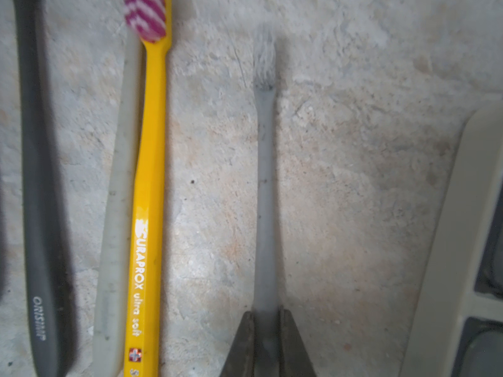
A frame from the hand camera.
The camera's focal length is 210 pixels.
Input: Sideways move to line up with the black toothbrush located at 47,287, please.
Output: 98 millimeters to the left.
